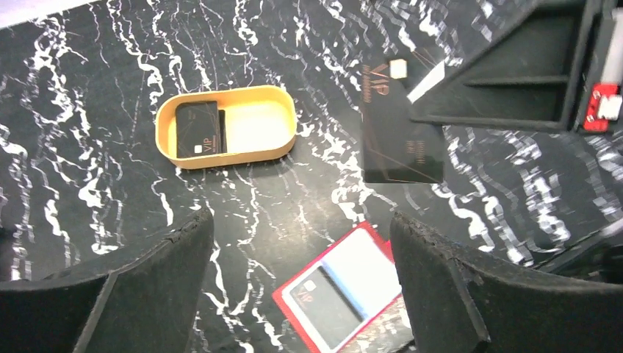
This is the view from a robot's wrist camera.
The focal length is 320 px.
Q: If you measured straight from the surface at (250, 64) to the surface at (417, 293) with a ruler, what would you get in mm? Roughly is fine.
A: 483
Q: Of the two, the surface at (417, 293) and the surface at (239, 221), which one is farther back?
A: surface at (239, 221)
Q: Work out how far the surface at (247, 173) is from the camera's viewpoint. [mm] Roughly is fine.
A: 456
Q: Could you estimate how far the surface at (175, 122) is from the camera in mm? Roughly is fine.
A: 449
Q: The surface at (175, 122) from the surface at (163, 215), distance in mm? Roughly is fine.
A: 131
